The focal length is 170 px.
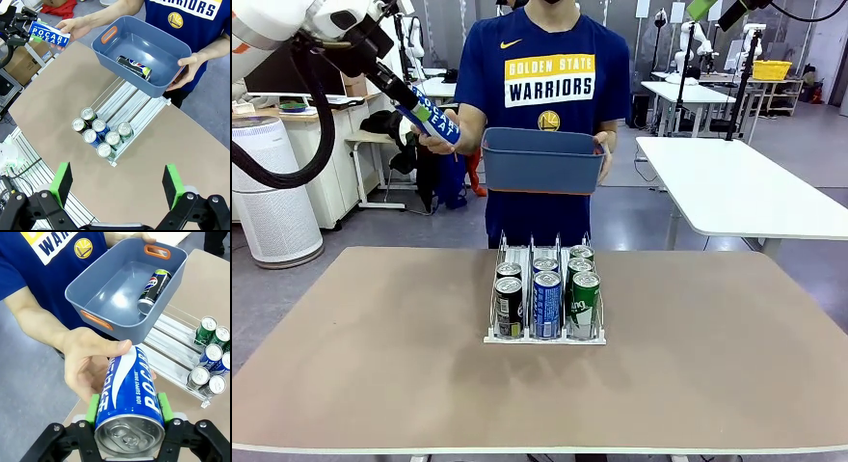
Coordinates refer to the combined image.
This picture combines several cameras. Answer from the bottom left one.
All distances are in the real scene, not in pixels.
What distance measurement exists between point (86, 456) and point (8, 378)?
2.13 m

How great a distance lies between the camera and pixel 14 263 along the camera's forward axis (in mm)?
346

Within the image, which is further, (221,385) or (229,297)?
(229,297)

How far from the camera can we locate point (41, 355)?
1785mm

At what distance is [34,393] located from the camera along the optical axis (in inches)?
63.68

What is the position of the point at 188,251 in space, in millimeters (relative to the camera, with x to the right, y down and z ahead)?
(1010, -1363, 2038)

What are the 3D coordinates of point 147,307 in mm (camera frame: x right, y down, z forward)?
(70, -86, 362)

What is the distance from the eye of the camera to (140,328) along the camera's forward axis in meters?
0.31

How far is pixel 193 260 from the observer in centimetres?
76.2

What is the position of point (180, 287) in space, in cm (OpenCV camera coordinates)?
(28.8, -26.6, 70.0)

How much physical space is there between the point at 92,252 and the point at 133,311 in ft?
0.77

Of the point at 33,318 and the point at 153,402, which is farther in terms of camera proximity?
the point at 33,318

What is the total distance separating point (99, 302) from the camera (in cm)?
44.0

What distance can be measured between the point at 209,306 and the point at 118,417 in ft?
2.28

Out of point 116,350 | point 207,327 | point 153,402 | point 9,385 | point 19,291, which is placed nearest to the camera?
point 153,402

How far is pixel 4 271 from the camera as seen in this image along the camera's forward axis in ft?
1.11

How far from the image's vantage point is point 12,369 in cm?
179.8

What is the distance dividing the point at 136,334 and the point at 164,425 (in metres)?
0.23

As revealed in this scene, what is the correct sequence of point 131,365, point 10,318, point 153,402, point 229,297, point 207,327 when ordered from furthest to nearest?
1. point 10,318
2. point 229,297
3. point 207,327
4. point 131,365
5. point 153,402

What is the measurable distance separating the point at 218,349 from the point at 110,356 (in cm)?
36.8

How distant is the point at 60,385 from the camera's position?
62.93 inches

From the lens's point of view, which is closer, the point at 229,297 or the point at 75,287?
the point at 75,287

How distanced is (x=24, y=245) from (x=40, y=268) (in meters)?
0.08
